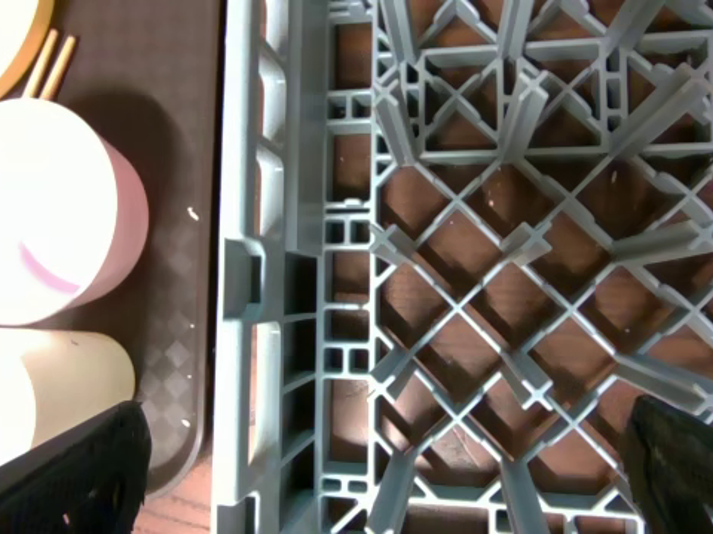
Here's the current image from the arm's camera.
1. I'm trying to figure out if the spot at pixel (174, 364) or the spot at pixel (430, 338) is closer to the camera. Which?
The spot at pixel (430, 338) is closest.
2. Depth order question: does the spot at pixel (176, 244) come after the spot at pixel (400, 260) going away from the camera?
yes
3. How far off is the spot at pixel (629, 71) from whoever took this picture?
It's about 0.227 m away.
